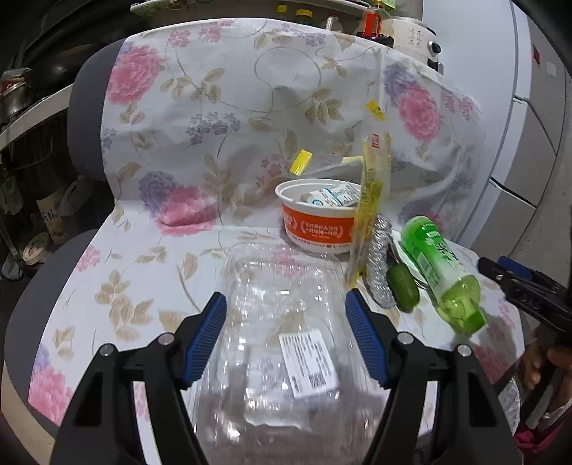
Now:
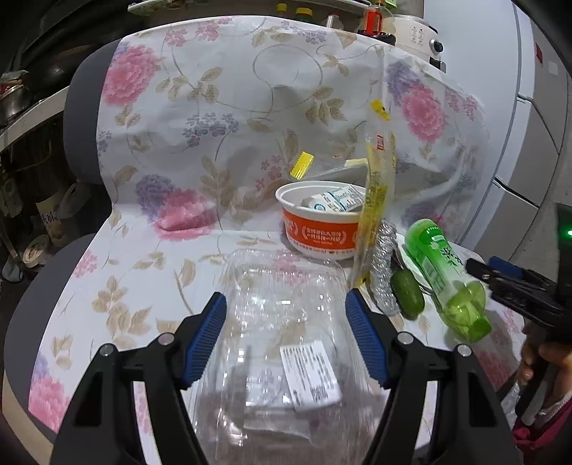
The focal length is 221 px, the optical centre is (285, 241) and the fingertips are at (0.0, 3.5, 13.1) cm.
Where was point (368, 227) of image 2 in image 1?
[364, 221]
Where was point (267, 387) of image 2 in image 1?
[267, 374]
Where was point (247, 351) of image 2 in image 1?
[247, 340]
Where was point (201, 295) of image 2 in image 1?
[203, 287]
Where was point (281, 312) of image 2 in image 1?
[280, 302]
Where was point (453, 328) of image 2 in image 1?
[448, 322]
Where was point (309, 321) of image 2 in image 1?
[307, 311]
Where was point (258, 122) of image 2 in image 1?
[259, 122]
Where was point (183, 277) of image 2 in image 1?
[185, 270]
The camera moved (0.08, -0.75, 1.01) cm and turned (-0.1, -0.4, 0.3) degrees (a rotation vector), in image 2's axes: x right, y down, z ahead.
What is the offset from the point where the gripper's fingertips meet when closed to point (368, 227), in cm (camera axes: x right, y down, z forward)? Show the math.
In image 1: (364, 221)
Lens distortion: small
Corrected for the turn = (364, 221) rotated by (0.1, 0.4, -0.3) degrees = (366, 220)
Parallax in y = 220 - 227 = -7 px, too small to triangulate
Depth by eye ≈ 21.0 cm
Right of the camera ≈ 8.3 cm
Down from the camera ≈ -1.4 cm
Offset = (right, down, depth) - fingertips = (8.3, -1.4, 21.0) - (0.0, 3.5, 13.1) = (8.3, -4.9, 7.9) cm
Is that point where the fingertips would close? no
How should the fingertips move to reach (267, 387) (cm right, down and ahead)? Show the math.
In image 1: (267, 374)
Lens distortion: too large to triangulate
Depth by eye ≈ 15.0 cm
Right of the camera ≈ -1.5 cm
Down from the camera ≈ 11.9 cm
Offset = (right, down, depth) - fingertips = (-1.5, 11.9, 15.0) - (0.0, 3.5, 13.1) = (-1.5, 8.4, 1.9) cm
Is that point where the fingertips would close? no
